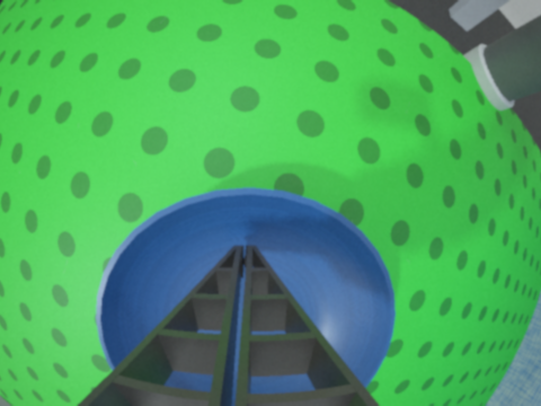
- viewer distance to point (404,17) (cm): 17
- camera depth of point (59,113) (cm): 13
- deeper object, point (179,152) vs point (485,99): point (485,99)
